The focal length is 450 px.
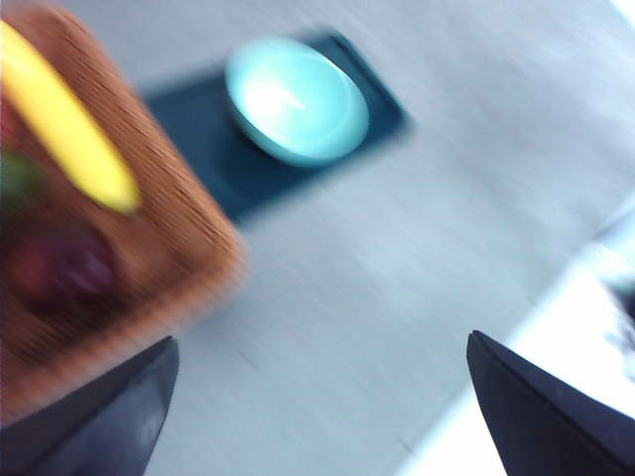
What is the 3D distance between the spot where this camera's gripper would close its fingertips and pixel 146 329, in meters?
0.211

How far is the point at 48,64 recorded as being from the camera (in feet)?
1.190

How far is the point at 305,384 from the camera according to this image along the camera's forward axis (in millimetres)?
378

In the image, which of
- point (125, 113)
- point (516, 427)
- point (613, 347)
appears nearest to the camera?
point (516, 427)

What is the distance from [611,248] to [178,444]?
546 millimetres

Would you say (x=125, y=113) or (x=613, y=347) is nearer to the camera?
(x=125, y=113)

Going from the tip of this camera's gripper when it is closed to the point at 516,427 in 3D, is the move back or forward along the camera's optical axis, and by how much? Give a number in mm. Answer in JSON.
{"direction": "back", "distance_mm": 27}

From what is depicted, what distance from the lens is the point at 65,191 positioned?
0.364 m

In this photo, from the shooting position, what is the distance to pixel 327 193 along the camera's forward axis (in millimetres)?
461

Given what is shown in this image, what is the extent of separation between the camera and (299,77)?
1.522 feet

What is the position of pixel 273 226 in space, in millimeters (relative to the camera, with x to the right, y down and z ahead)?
(-49, -11, 425)

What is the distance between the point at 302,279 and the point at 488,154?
1.003 ft

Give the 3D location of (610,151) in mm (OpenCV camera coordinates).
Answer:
(412, -126, 653)

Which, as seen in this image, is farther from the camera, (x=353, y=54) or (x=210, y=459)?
(x=353, y=54)

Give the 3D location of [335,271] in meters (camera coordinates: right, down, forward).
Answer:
(0.010, 0.031, 0.429)

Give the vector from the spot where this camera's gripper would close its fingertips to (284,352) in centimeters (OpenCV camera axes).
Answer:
(-3.6, 6.7, 26.0)

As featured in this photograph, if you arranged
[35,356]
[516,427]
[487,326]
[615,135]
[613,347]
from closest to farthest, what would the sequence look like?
[516,427], [35,356], [487,326], [613,347], [615,135]

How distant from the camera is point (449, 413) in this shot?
41.5cm

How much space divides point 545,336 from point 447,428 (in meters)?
0.160

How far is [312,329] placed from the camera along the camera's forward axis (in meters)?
0.398

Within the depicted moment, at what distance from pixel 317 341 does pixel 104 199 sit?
0.207 metres

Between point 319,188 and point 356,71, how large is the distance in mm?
173

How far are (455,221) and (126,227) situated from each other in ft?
1.104

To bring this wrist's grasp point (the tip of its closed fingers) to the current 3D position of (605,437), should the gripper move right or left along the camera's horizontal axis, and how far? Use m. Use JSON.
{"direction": "right", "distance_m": 0.044}

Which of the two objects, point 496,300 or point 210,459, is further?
point 496,300

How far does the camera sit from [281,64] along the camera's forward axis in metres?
0.455

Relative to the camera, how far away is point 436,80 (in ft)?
1.915
